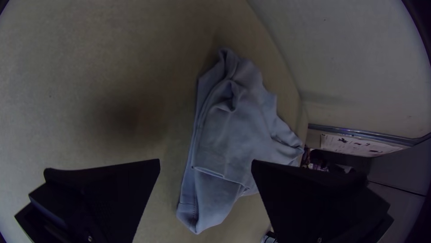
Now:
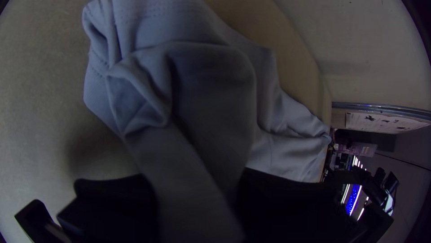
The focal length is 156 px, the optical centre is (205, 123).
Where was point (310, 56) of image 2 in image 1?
[293, 88]
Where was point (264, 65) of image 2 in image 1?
[268, 100]
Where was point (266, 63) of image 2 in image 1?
[268, 99]
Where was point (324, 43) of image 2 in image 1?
[305, 80]
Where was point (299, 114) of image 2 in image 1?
[280, 128]
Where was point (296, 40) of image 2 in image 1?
[285, 79]
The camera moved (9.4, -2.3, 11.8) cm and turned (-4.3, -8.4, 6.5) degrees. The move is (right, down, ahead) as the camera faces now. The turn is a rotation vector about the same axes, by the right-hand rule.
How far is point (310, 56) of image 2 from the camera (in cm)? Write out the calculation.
Match in image 1: (293, 88)
Lens distortion: too large to triangulate
Depth by eye ~ 30.9 cm
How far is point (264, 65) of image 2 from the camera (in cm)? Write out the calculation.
Match in image 1: (268, 100)
Lens distortion: too large to triangulate
Depth by eye ~ 13.2 cm
